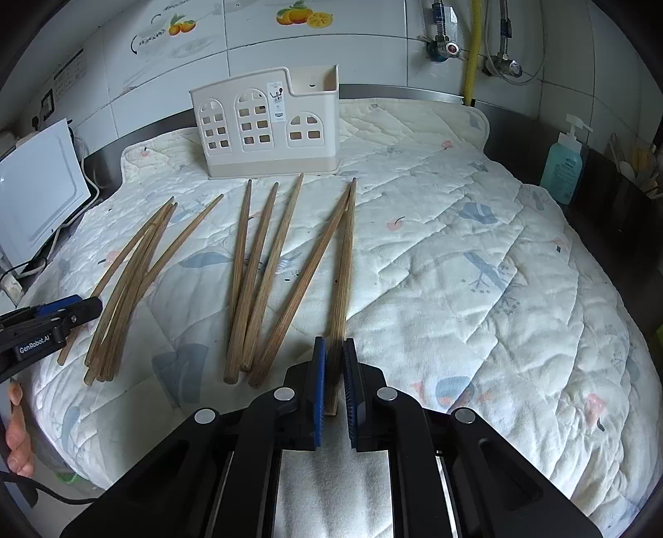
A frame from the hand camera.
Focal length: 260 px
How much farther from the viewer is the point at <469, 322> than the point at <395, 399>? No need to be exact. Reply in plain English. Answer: The point at <469, 322> is 6 cm farther back.
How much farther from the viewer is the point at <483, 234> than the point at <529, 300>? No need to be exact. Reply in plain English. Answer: The point at <483, 234> is 6 cm farther back.
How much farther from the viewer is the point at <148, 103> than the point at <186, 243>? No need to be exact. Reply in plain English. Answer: The point at <148, 103> is 13 cm farther back.
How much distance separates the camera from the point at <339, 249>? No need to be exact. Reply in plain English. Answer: The point at <339, 249> sits about 19 cm away.
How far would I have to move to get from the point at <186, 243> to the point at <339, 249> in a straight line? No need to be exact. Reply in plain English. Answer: Looks like 14 cm.
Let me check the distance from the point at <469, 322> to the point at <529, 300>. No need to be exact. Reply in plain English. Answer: About 6 cm, straight-line.
